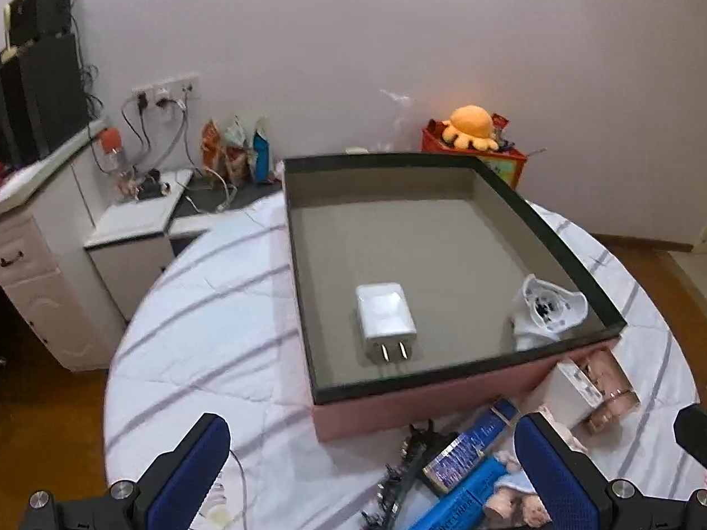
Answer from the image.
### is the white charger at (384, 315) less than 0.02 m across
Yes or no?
no

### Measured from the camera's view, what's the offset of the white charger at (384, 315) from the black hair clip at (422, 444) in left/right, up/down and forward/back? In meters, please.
left 0.021 m / up 0.078 m / forward 0.047 m

